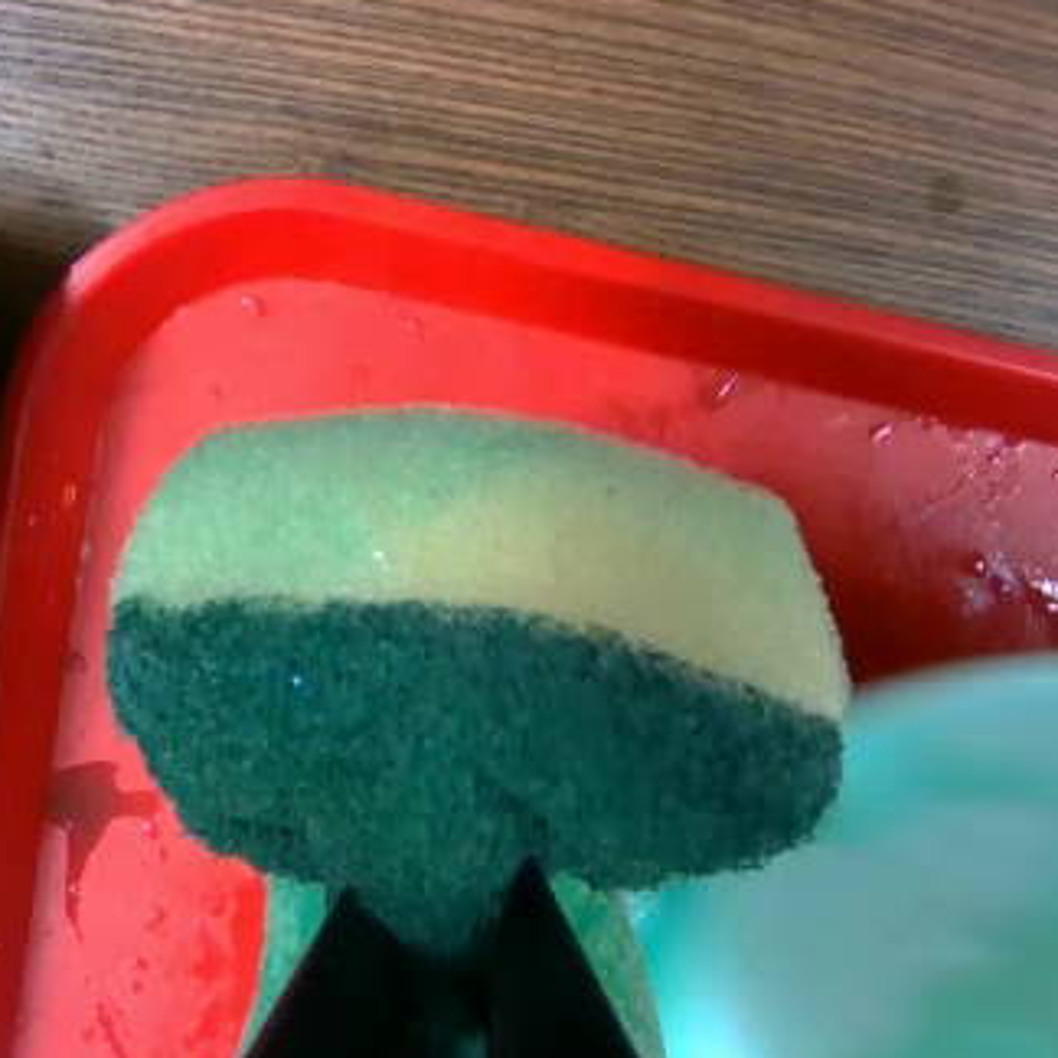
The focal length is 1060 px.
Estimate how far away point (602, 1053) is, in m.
0.06
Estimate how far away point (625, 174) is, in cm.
18.8
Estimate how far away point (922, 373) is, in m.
0.19
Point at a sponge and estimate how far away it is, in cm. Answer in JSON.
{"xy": [468, 651], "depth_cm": 7.8}
